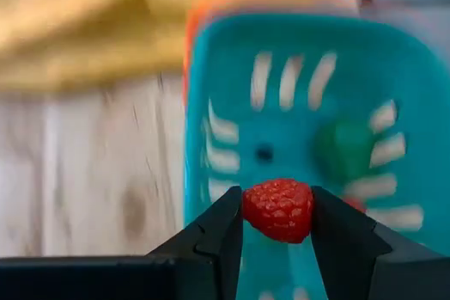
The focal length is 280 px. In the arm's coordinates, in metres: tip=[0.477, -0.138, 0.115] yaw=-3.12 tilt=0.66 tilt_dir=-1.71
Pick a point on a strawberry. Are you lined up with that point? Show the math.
Strawberry: pixel (277, 209)
Going straight down, the gripper lands at: (280, 201)
Gap right in the image ≈ -0.004 m
Gap up in the image ≈ -0.004 m
Image right, in the arm's axes = (cos(yaw), sin(yaw)) = (cos(-3.12), sin(-3.12)) = (-1.000, -0.022)
Image up, in the arm's axes = (-sin(yaw), cos(yaw)) = (0.022, -1.000)
Move = gap right × image right + gap up × image up = -0.004 × (-1.000, -0.022) + (-0.004) × (0.022, -1.000) = (0.004, 0.004) m
Target = tip + move = (0.477, -0.138) + (0.004, 0.004) = (0.481, -0.134) m
Distance to move = √(0.004² + 0.004²) = 0.006 m
Lined up (within 0.02 m)? 0.006 < 0.02, so yes
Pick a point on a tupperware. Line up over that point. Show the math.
Tupperware: pixel (340, 125)
Going straight down, the gripper lands at: (280, 201)
Gap right in the image ≈ 0.069 m
Gap up in the image ≈ 0.074 m
Image right, in the arm's axes = (cos(yaw), sin(yaw)) = (cos(-3.12), sin(-3.12)) = (-1.000, -0.022)
Image up, in the arm's axes = (-sin(yaw), cos(yaw)) = (0.022, -1.000)
Move = gap right × image right + gap up × image up = 0.069 × (-1.000, -0.022) + 0.074 × (0.022, -1.000) = (-0.067, -0.076) m
Target = tip + move = (0.477, -0.138) + (-0.067, -0.076) = (0.410, -0.214) m
Distance to move = √((-0.067)² + (-0.076)²) = 0.101 m
Lined up to begin with (within 0.02 m)? 0.101 ≥ 0.02, so no
